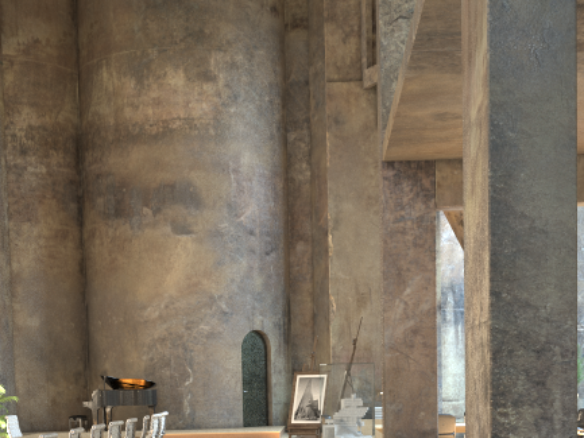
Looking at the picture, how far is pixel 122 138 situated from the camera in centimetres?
2825

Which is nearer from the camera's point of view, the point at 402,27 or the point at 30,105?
the point at 402,27

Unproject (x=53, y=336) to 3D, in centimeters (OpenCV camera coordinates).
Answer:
(-569, 274, 2819)

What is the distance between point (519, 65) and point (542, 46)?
0.48 feet

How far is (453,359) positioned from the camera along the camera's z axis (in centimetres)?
2711

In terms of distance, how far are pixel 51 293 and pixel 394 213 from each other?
1602 centimetres

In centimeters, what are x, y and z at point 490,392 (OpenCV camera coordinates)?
(103, 89, 611)

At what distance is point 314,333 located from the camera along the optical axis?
2908 cm

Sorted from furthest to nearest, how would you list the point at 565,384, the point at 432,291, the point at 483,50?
1. the point at 432,291
2. the point at 483,50
3. the point at 565,384

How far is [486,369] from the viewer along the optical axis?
6.26 meters

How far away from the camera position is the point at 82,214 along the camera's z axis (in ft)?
97.0

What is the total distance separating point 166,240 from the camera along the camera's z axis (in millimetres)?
27597

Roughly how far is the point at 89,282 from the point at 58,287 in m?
0.79

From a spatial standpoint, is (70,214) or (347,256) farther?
(70,214)

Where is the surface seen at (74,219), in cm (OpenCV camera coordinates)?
(-526, 1, 2926)

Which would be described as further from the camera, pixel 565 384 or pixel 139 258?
pixel 139 258

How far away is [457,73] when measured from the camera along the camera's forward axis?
10276mm

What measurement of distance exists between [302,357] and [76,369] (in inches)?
218

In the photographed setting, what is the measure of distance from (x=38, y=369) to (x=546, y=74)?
2309cm

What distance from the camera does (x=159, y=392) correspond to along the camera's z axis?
1070 inches

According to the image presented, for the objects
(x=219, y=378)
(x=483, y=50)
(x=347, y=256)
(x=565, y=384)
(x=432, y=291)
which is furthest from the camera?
(x=219, y=378)

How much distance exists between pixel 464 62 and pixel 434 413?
23.3 ft

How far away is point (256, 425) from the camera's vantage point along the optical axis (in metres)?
27.8
